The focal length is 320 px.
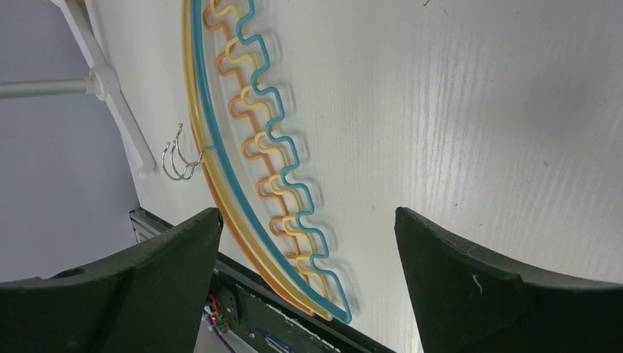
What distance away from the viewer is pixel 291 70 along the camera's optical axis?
0.28 meters

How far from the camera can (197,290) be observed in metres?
0.12

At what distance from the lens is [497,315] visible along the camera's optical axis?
68mm

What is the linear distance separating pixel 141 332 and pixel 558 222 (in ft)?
0.72

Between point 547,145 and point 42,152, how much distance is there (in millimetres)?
770

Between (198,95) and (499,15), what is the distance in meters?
0.32

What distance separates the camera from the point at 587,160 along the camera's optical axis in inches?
6.68

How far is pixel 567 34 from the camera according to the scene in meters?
0.16

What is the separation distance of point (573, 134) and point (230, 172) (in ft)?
1.01

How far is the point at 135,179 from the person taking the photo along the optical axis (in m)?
0.64

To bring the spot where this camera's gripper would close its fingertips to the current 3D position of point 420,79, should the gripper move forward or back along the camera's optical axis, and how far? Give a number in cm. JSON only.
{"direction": "forward", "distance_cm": 6.4}

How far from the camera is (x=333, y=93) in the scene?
10.37 inches

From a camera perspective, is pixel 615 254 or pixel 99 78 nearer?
pixel 615 254

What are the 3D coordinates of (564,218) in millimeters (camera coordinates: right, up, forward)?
(149, -24, 185)

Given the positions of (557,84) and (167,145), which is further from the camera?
(167,145)

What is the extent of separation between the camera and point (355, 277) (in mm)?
313

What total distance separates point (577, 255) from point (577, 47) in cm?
11.7

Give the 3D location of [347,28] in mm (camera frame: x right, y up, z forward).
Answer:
(28, 112, 237)

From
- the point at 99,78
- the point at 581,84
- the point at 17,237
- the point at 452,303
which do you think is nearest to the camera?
the point at 452,303

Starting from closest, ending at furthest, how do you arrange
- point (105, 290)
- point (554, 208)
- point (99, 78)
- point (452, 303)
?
point (105, 290)
point (452, 303)
point (554, 208)
point (99, 78)

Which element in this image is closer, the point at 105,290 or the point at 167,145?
the point at 105,290

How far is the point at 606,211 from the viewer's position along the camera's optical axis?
6.74 inches

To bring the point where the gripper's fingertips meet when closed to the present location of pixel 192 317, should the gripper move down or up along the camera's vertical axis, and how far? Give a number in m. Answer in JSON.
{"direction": "down", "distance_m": 0.034}

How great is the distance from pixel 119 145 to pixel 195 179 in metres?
0.35

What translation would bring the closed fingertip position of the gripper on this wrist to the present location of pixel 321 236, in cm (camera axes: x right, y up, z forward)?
(1.3, -4.1, 16.2)

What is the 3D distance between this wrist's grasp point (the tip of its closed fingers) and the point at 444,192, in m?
0.13

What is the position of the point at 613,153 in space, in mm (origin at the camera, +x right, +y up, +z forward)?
(156, 12, 162)
